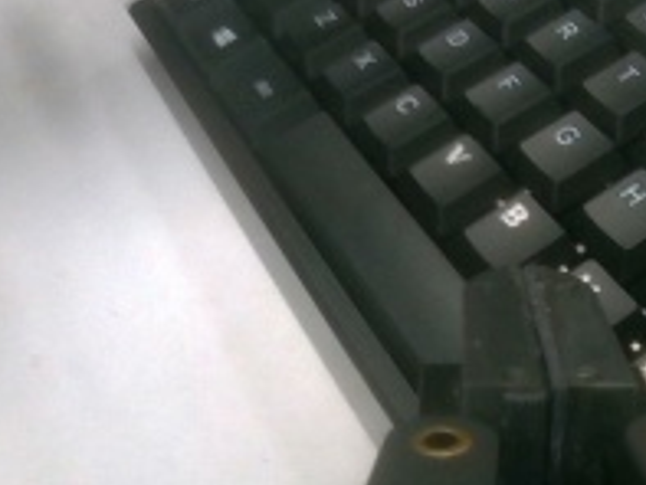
1. What depth would a depth sensor at the camera report for the spot at (391, 155)?
0.142 meters
2. the depth at the spot at (241, 463)?
0.135 meters
3. Work out how far the spot at (568, 83) is from the camera's viewpoint.
0.139 meters
4. Estimate the camera's range to the spot at (309, 394).
0.138 meters
5. From the camera, how far is the spot at (634, 8)?
0.146 meters
